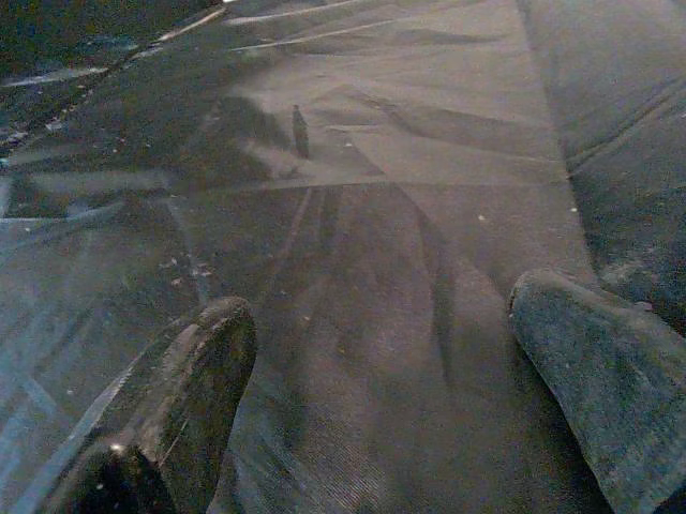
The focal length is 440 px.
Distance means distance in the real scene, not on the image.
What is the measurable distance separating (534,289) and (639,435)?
0.035 meters

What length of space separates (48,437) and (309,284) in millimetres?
78

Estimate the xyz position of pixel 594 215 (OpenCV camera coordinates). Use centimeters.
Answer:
(8.1, -1.4, 14.2)

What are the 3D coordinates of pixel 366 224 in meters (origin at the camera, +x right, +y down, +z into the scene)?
(0.007, -0.011, 0.153)

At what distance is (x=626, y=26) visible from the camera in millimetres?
230

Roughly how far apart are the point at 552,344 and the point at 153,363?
7.5 cm

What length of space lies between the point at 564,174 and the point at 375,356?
10.2 centimetres

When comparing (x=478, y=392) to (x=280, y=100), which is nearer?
(x=478, y=392)

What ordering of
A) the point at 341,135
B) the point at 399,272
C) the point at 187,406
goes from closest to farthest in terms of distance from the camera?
the point at 187,406 → the point at 399,272 → the point at 341,135

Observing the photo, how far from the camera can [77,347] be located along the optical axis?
0.130m

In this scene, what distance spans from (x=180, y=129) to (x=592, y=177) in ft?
0.661

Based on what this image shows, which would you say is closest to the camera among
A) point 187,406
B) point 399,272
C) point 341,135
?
point 187,406

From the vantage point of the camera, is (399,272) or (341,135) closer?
(399,272)

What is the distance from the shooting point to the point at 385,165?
0.179 m

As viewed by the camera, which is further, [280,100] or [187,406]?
[280,100]

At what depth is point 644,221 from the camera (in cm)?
13.5

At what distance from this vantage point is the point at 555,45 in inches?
9.01

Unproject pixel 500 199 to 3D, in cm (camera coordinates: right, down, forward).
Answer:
(5.4, -2.0, 15.2)

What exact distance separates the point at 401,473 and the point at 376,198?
9.8 cm

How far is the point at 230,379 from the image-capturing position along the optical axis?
8.7 cm

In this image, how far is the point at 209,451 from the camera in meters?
0.076

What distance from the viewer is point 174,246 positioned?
15.9 centimetres

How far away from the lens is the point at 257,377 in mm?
114
